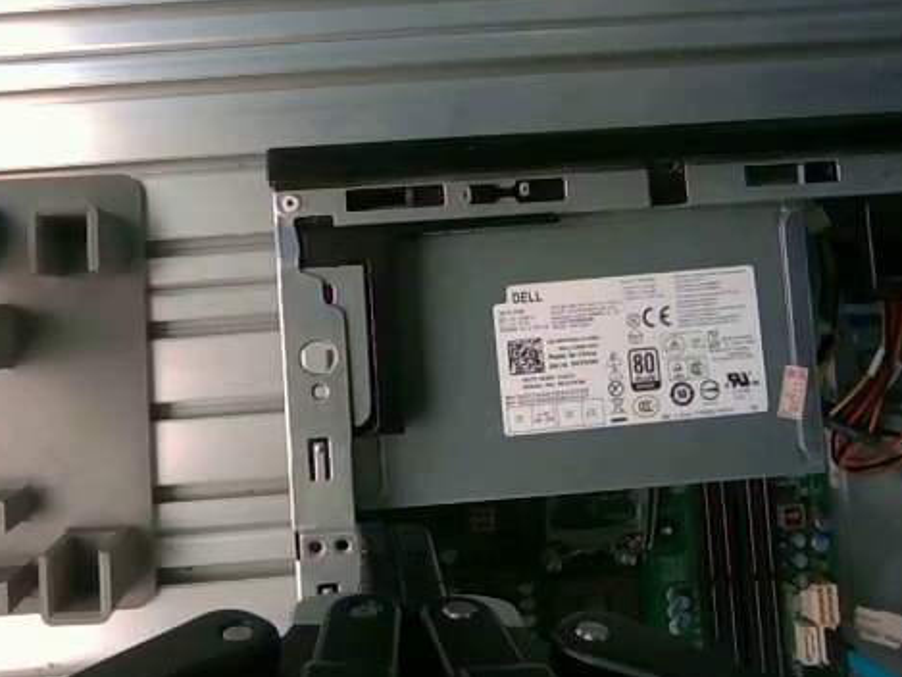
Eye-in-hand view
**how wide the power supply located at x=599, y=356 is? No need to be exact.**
about 8 centimeters

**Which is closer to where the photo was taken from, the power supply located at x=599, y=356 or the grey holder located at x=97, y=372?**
the power supply

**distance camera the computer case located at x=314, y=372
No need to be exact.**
about 20 centimeters

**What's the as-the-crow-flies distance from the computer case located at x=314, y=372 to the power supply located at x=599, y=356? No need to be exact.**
about 8 centimeters

